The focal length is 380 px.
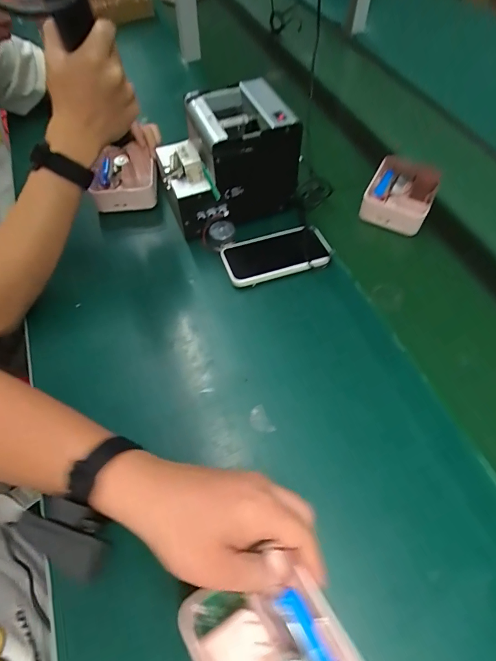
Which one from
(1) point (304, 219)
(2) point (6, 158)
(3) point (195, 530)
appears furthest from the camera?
(2) point (6, 158)

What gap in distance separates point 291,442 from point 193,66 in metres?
0.894

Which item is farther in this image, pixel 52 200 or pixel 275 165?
pixel 275 165

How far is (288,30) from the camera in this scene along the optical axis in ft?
3.154

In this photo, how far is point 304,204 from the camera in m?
0.629

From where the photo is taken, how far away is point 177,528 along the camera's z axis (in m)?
0.276

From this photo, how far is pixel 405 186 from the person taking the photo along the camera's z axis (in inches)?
23.90

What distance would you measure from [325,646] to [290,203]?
54.2 centimetres

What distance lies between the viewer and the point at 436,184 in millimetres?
607

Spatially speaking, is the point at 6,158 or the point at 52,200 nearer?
the point at 52,200

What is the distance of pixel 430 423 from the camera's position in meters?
0.426

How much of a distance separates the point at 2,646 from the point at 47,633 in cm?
6.6

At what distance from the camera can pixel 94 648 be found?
0.954ft

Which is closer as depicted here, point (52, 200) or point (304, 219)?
point (52, 200)

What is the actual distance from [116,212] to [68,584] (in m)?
0.512

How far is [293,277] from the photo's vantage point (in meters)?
0.539

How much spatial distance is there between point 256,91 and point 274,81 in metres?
0.372

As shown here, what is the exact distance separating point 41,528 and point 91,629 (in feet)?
0.289

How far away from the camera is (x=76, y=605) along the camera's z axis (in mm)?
280

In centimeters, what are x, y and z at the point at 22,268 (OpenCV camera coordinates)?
(-28.5, -7.8, 48.4)

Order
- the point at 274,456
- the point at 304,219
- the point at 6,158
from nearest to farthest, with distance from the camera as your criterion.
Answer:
1. the point at 274,456
2. the point at 304,219
3. the point at 6,158

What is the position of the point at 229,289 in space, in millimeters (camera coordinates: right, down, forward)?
(-26, -57, 533)

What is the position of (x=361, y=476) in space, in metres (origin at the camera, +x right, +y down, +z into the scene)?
(0.123, 0.159, 0.414)
